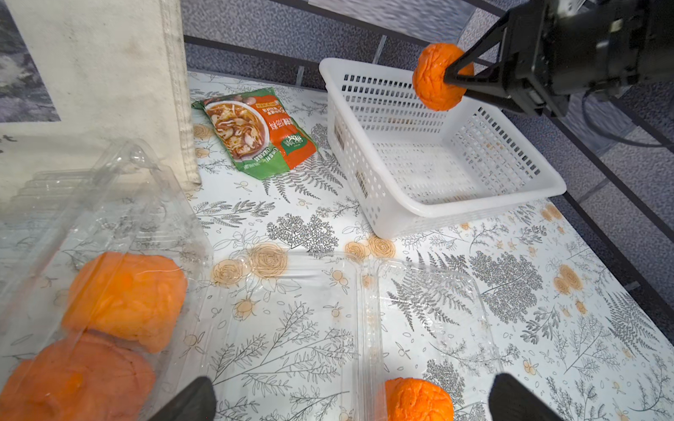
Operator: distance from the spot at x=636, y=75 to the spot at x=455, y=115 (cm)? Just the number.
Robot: 36.9
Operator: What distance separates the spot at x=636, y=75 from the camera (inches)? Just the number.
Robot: 7.7
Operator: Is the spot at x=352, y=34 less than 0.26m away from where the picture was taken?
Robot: No
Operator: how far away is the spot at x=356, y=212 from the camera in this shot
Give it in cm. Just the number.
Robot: 39.1
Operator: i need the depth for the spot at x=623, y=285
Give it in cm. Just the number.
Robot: 54.9
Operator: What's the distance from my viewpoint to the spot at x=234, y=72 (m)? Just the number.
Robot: 0.514
